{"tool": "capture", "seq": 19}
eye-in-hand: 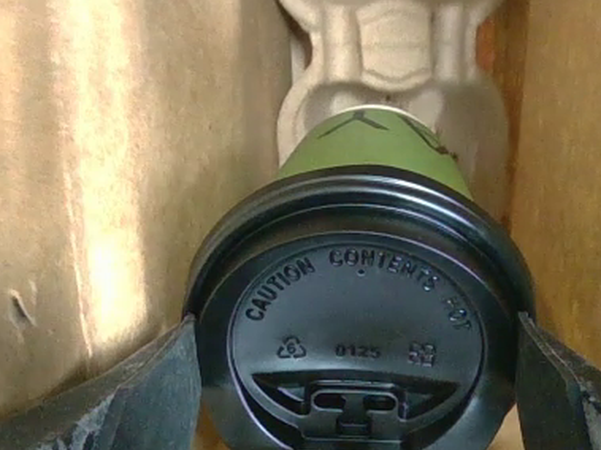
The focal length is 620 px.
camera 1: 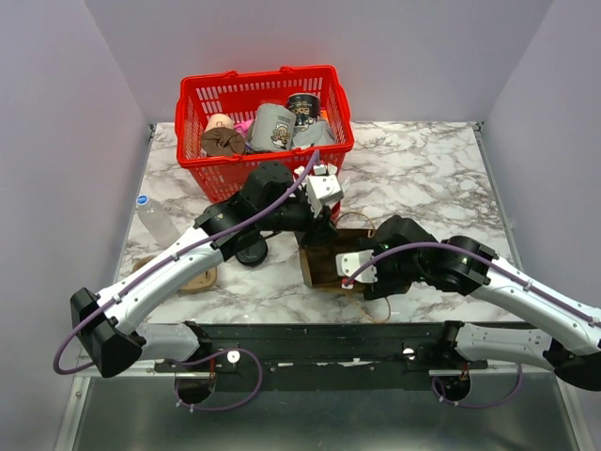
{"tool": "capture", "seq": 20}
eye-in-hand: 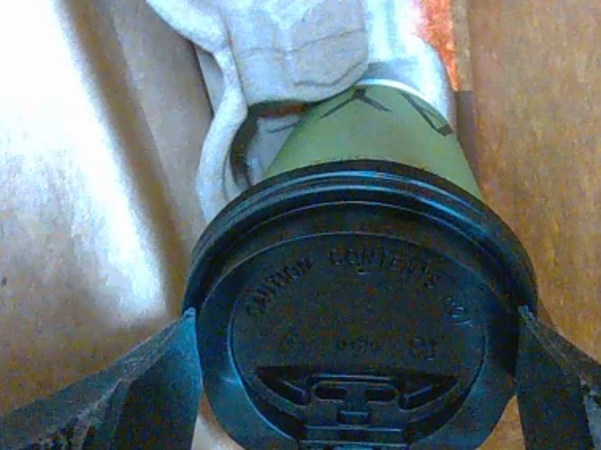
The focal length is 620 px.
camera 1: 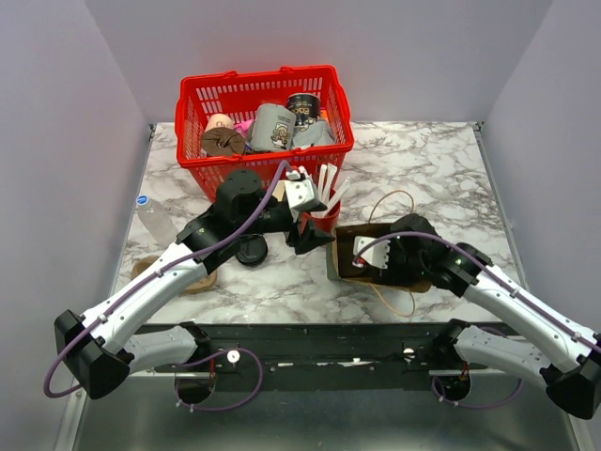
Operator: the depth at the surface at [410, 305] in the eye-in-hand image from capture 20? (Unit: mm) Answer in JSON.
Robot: {"value_mm": 123}
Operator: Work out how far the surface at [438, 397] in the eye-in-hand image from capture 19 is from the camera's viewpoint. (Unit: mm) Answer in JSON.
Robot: {"value_mm": 136}
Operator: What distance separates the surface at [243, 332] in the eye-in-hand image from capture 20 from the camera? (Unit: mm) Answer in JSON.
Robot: {"value_mm": 125}
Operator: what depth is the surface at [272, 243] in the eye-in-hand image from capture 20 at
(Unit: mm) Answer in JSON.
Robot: {"value_mm": 117}
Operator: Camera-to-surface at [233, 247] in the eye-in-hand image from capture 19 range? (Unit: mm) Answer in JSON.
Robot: {"value_mm": 138}
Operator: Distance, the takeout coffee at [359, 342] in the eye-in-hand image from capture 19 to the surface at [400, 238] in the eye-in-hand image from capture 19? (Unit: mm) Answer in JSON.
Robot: {"value_mm": 25}
